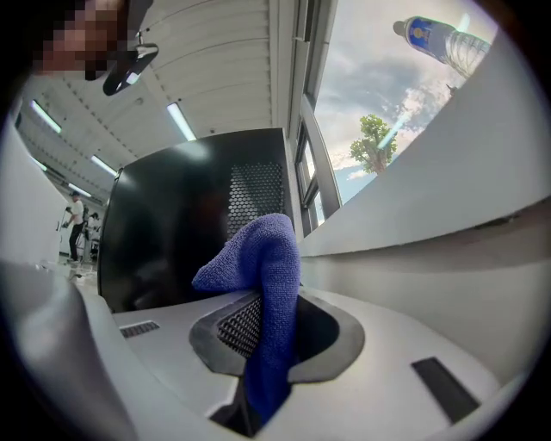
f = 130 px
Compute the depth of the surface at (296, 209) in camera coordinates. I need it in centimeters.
198
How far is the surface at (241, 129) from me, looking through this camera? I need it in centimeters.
245
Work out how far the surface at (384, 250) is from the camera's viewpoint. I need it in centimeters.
17
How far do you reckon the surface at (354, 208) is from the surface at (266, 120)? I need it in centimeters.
298
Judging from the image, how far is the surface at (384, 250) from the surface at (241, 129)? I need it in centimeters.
323
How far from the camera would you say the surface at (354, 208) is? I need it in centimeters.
22
